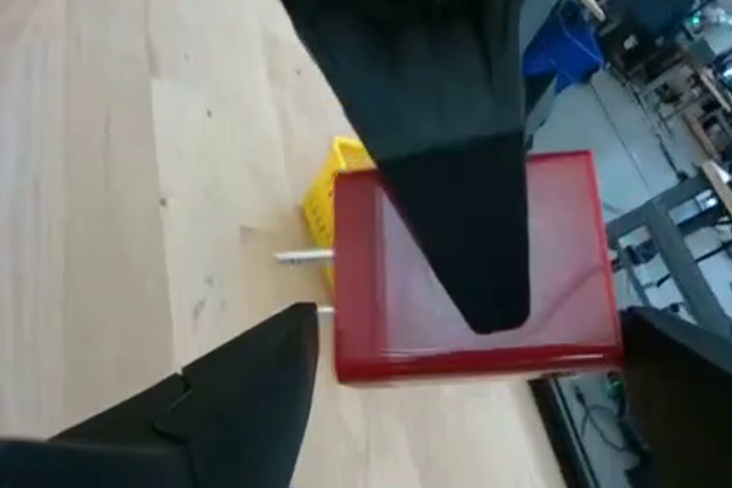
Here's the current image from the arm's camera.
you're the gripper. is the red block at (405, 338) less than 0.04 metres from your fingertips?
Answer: yes
